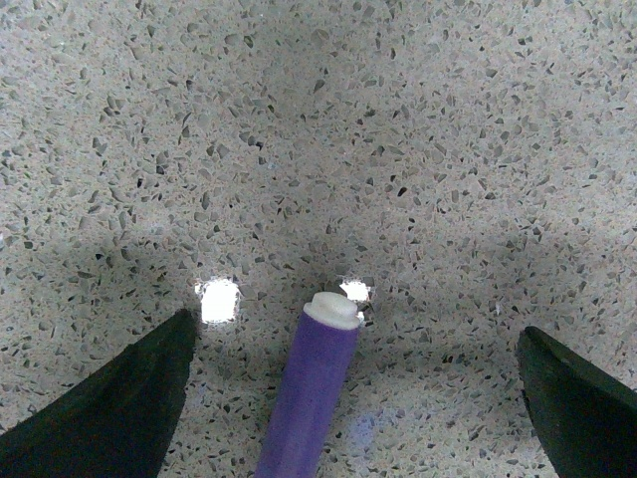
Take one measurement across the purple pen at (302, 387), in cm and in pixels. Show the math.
True size ≈ 1.5 cm
Edges: (282, 381), (338, 398)
Size in pixels = √((338 - 282)² + (398 - 381)²) = 59 px
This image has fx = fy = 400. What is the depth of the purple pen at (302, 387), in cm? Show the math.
Depth = focal length × true size / size in pixels = 400 × 1.5 / 59 = 10.2 cm
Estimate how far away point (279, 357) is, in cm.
10.6
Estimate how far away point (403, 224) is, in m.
0.11
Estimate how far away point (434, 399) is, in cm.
11.2
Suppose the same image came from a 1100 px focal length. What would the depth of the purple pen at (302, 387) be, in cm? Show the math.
Depth = focal length × true size / size in pixels = 1100 × 1.5 / 59 = 28.0 cm
